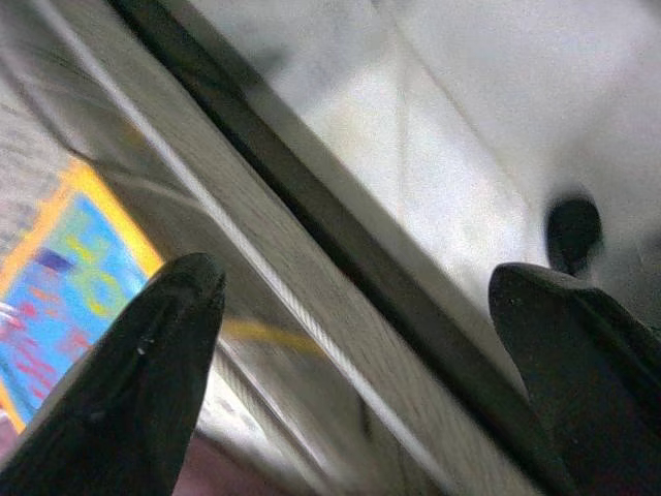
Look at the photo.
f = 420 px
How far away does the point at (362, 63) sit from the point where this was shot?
Depth: 0.631 metres.
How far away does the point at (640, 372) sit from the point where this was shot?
Depth: 0.061 metres.
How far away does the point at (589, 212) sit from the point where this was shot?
Depth: 0.554 metres.
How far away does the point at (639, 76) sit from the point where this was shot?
Depth: 0.534 metres.
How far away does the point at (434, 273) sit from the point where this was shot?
Depth: 0.616 metres.
